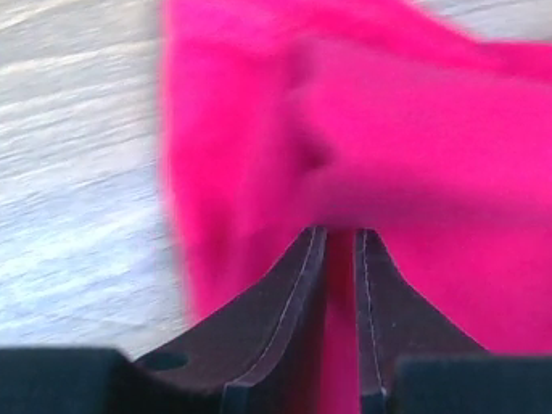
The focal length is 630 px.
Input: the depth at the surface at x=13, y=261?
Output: approximately 19 centimetres
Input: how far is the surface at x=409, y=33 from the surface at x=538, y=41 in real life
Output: approximately 5 centimetres
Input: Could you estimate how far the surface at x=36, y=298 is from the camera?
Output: approximately 20 centimetres
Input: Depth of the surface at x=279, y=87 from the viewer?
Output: approximately 18 centimetres
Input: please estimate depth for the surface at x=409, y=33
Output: approximately 19 centimetres
